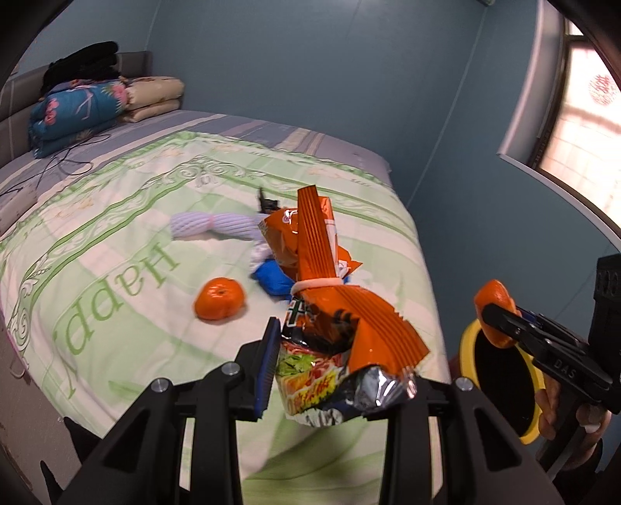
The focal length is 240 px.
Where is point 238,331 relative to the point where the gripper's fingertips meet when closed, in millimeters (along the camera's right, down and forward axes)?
(-85, 44, 134)

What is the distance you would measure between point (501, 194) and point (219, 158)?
101.5cm

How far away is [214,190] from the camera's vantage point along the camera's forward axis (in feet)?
1.655

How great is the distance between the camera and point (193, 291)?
0.951ft

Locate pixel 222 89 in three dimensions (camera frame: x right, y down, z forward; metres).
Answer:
(-0.693, -1.361, 1.400)

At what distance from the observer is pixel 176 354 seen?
221 millimetres

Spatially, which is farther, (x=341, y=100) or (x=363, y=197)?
(x=341, y=100)

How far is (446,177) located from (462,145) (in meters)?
0.227

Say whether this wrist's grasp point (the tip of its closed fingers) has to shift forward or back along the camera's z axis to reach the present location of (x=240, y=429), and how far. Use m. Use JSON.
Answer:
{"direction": "forward", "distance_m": 0.048}

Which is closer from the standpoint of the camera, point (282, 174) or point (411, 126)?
point (282, 174)

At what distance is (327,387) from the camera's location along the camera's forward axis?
0.244 ft

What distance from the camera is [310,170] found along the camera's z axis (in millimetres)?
694

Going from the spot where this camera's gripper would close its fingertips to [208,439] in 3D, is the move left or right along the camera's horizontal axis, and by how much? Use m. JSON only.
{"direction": "left", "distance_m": 0.026}

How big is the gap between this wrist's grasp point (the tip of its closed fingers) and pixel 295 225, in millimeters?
57

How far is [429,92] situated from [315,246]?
5.810 ft

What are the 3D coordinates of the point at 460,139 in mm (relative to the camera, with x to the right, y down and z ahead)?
(882, -731, 1059)

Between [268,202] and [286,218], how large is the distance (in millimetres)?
329

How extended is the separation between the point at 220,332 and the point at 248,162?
0.576 m

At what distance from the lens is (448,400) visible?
0.205ft

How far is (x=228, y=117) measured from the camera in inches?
55.01

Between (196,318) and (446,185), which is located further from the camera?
(446,185)

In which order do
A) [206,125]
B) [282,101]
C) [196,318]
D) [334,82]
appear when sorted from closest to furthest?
[196,318] → [206,125] → [334,82] → [282,101]

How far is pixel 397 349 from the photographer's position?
69 mm

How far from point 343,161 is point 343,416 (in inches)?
43.96

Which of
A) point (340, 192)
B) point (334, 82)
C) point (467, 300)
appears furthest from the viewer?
point (334, 82)

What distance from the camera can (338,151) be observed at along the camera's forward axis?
119.5cm

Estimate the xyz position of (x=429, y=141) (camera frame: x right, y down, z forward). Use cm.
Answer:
(84.5, -87.8, 139.3)
